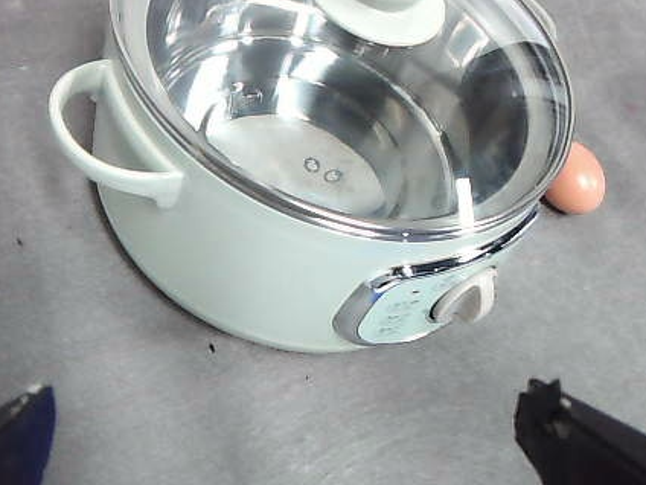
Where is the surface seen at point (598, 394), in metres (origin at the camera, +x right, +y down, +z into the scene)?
(0.177, 0.098, 0.453)

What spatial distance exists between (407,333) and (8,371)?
0.673 feet

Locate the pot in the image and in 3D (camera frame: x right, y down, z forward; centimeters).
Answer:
(250, 237), at (-3.1, -0.2, 29.7)

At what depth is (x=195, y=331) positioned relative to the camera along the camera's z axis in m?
0.387

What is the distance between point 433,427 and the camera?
40.2 centimetres

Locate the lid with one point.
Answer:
(348, 69)

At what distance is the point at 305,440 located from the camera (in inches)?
14.72

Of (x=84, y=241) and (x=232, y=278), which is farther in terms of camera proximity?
(x=84, y=241)

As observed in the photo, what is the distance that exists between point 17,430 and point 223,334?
0.283 metres

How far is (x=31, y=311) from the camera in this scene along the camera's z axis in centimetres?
36.5

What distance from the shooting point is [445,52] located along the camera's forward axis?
0.434m

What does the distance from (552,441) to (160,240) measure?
24.7 cm

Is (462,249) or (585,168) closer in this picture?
(462,249)

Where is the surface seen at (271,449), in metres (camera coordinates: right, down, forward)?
(-0.027, 0.110, 0.365)

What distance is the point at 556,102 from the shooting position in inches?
15.01

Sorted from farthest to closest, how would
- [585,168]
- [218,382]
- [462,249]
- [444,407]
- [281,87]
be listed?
[585,168] → [281,87] → [444,407] → [218,382] → [462,249]

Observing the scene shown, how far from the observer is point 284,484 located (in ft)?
1.174

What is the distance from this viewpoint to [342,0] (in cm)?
30.9

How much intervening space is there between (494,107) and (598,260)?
0.563ft
